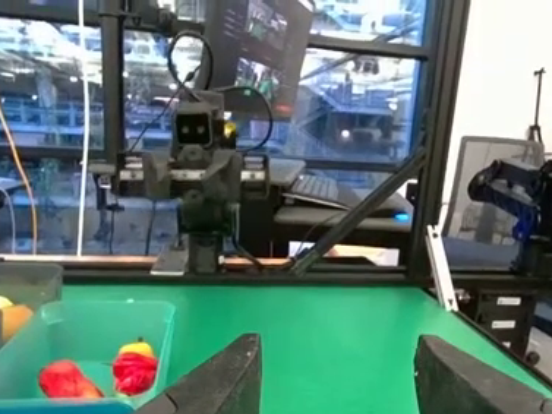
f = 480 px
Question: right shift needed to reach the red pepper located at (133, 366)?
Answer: No.

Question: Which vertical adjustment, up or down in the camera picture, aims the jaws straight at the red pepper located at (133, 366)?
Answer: Down.

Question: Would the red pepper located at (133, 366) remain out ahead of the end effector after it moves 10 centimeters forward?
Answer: Yes.

